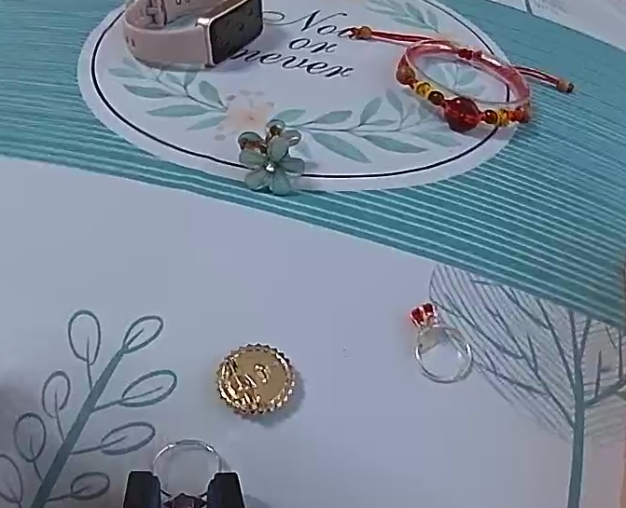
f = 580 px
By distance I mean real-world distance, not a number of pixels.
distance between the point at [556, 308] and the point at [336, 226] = 7.6 centimeters
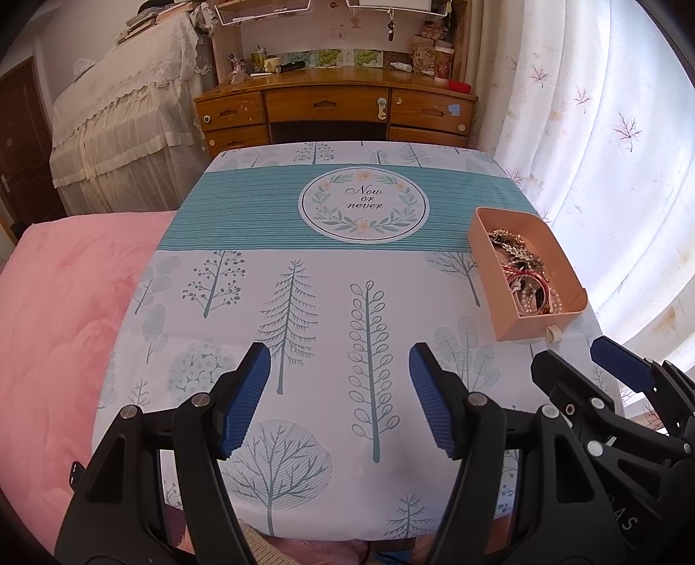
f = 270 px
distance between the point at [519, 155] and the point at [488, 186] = 36.7 centimeters
